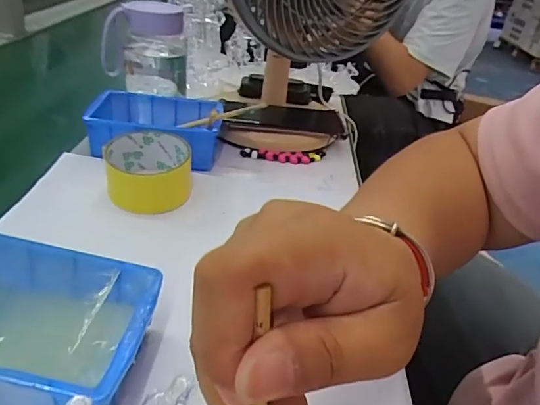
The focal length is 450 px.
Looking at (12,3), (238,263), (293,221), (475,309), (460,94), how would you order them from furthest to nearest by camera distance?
(460,94) → (12,3) → (475,309) → (293,221) → (238,263)

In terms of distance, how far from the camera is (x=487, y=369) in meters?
0.450

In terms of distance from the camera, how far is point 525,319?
48.3 cm

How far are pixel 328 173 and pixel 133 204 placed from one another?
0.232 metres

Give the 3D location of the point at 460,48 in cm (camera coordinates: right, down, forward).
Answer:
(44.0, -35.6, 103.6)

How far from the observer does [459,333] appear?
1.536ft

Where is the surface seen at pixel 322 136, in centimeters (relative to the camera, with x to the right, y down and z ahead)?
(6.8, -8.5, 57.8)

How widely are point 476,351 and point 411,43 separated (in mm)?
726

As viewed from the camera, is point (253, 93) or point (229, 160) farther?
point (253, 93)

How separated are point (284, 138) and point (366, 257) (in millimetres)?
439

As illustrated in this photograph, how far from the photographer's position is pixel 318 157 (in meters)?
0.570

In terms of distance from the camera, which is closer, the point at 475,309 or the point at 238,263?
the point at 238,263

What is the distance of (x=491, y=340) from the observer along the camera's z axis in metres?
0.467

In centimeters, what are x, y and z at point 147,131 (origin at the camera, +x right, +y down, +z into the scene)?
(-12.9, -7.5, 46.9)

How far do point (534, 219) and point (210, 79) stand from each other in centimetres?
57.9

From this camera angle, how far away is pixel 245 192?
483 millimetres

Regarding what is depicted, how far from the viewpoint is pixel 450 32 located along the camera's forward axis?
98.4cm

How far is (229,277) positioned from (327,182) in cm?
41.4

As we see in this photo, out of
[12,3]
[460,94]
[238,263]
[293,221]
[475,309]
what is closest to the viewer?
[238,263]

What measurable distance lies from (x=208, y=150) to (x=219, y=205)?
0.260 ft

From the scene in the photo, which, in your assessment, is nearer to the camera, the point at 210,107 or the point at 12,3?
the point at 210,107

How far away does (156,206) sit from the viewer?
0.434 m

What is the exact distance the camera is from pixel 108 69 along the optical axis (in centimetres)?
56.1
